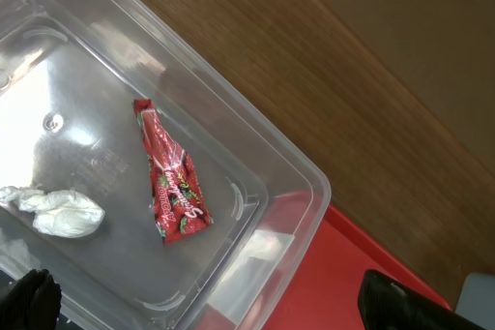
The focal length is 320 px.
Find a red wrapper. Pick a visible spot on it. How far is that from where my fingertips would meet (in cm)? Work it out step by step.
Where the fingertips would meet: at (206, 286), depth: about 9.5 cm
Red wrapper: at (180, 207), depth: about 29.6 cm
Forward = object depth - fingertip depth = 29.6 - 9.5 = 20.1 cm
Right of the fingertips: about -2.7 cm
Down from the fingertips: about -0.3 cm
Distance = sqrt(forward^2 + right^2 + down^2) = sqrt(20.1^2 + (-2.7)^2 + (-0.3)^2) = 20.3 cm
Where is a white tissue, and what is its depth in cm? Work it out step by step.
Pixel: (68, 213)
Edges: (47, 233), (49, 194)
Size in pixels = sqrt((49 - 47)^2 + (233 - 194)^2) = 39 px
Real size: about 3.1 cm
Depth = focal length * real size / size in pixels = 320 * 3.1 / 39 = 25.4 cm
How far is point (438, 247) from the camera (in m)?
0.417
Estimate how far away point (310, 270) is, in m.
0.344
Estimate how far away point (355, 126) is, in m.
0.406
